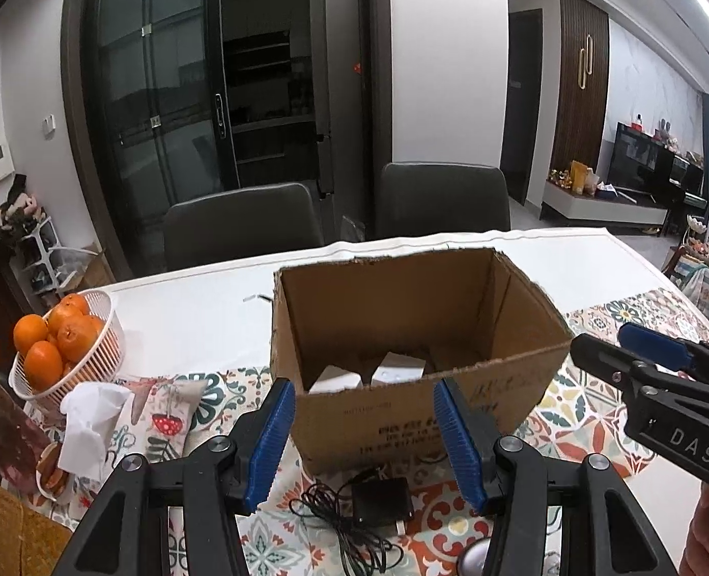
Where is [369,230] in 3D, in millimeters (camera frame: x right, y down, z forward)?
(86, -331, 1774)

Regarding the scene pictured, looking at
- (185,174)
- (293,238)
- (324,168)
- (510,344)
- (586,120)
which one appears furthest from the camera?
(586,120)

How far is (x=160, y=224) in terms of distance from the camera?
1428mm

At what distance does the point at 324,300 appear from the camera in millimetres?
318

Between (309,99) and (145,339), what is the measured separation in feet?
10.430

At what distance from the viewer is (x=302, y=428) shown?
0.666 feet

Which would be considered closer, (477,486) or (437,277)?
(477,486)

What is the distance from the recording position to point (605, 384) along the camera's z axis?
0.317 m

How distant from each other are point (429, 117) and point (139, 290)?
131.1 cm

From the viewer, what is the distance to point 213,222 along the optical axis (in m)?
0.643

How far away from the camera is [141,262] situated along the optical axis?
152.2cm

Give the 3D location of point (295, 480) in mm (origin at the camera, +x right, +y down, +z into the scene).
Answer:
(-61, 190, 265)

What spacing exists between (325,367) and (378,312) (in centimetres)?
9.6

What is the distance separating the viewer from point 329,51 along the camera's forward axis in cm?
118.8

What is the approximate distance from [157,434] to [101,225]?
1584mm

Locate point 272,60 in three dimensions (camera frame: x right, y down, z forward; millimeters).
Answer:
(-861, -2348, 2519)

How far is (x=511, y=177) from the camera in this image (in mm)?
2923

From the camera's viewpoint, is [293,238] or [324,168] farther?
[324,168]

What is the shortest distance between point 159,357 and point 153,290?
0.214 meters

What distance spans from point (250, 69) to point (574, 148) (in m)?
3.246

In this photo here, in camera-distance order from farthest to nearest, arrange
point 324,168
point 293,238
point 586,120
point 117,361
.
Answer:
point 586,120, point 324,168, point 293,238, point 117,361

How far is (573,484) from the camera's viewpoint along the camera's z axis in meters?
0.056

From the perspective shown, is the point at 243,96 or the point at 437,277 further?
the point at 243,96
